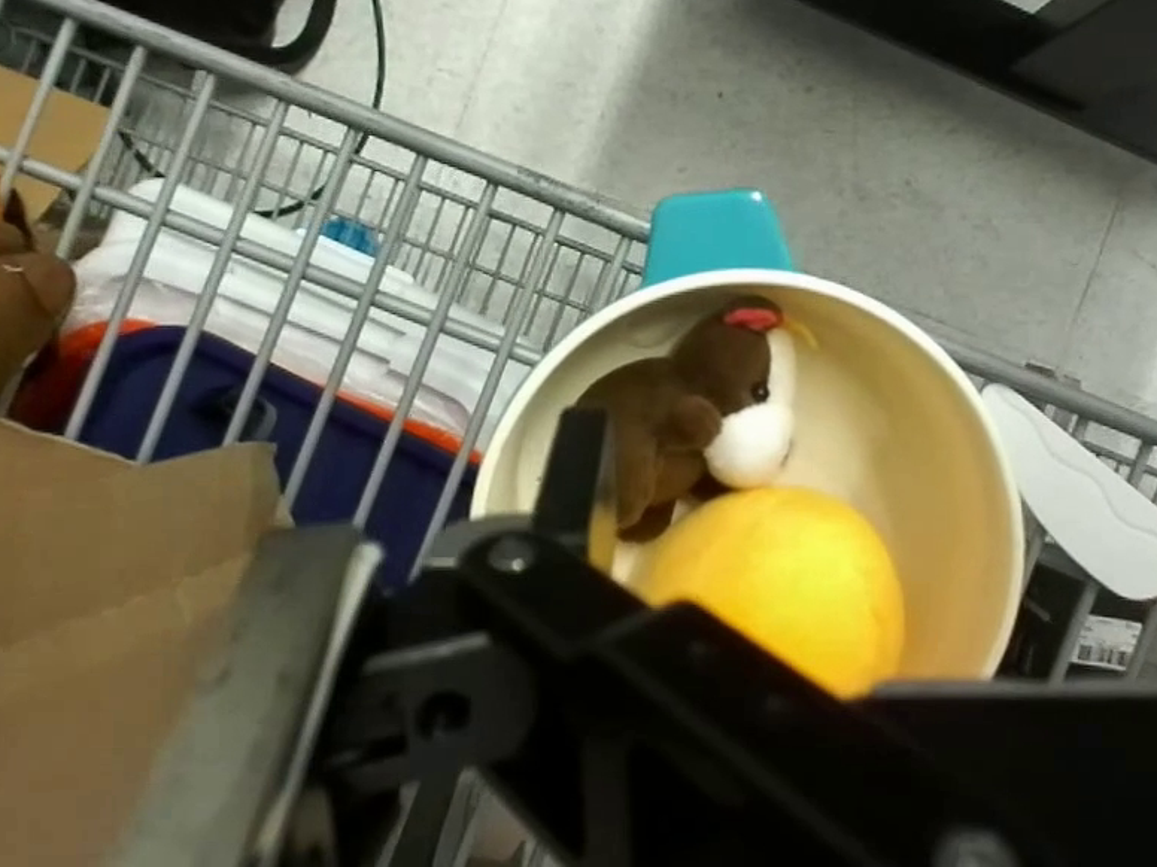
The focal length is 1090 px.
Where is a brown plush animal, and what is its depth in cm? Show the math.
Pixel: (697, 402)
Edge pixels: (668, 354), (731, 486)
Size in pixels = √((731 - 668)² + (486 - 354)²) = 146 px
True size ≈ 3.6 cm
Distance from the camera = focal length × true size / size in pixels = 1090 × 3.6 / 146 = 26.9 cm
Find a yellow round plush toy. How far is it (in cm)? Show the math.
Pixel: (776, 556)
Edge pixels: (682, 521), (904, 630)
Size in pixels = √((904 - 682)² + (630 - 521)²) = 247 px
True size ≈ 5.8 cm
Distance from the camera = focal length × true size / size in pixels = 1090 × 5.8 / 247 = 25.6 cm
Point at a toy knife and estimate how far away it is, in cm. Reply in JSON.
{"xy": [1120, 537], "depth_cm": 30.5}
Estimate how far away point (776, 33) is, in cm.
101.9
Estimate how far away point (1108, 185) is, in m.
1.041
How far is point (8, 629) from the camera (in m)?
0.193
